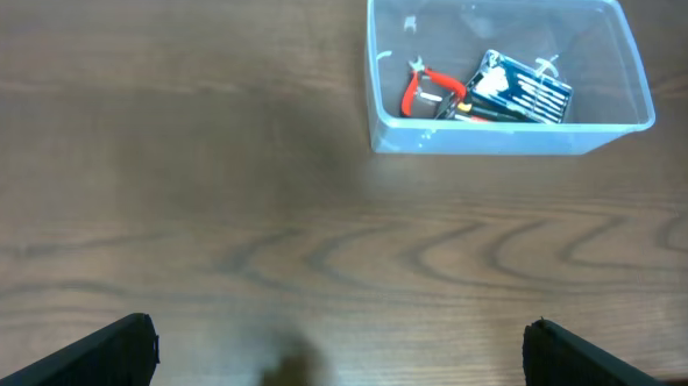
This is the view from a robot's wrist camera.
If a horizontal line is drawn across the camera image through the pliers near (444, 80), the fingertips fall below it.
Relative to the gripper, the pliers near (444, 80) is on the right.
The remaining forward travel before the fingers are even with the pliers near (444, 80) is 43 centimeters.
